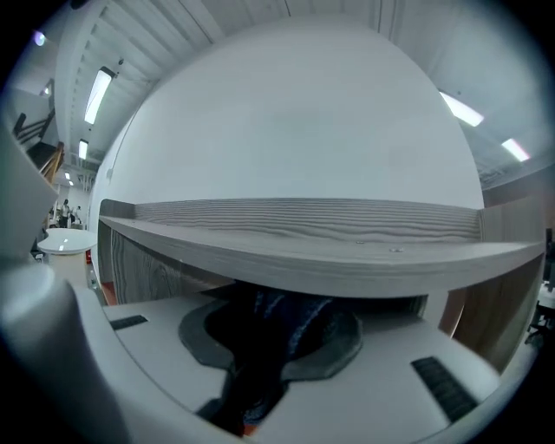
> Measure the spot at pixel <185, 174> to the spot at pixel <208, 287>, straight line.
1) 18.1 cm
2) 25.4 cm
2) 25.4 cm
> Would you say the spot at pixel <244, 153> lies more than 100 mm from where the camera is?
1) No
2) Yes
2) Yes
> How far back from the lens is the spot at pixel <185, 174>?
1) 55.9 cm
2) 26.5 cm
2) 26.5 cm
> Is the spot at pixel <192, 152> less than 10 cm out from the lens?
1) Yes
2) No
2) No
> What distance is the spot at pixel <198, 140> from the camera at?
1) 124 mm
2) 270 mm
2) 270 mm
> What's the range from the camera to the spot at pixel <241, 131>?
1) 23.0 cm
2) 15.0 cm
1) 23.0 cm
